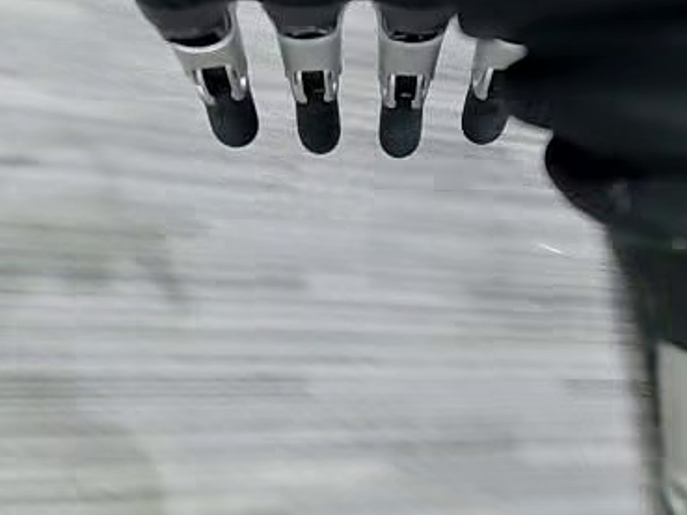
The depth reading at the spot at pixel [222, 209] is 27 inches.
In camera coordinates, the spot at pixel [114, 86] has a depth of 27 inches.
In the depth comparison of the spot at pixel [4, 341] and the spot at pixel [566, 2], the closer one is the spot at pixel [566, 2].
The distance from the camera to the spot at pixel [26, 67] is 27 inches.
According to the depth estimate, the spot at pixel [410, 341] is 27 inches from the camera.
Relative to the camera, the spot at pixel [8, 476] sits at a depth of 23 inches.
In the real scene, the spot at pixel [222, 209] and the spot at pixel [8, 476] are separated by 13 inches, point to point.
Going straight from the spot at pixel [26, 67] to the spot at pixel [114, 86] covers 4 inches.
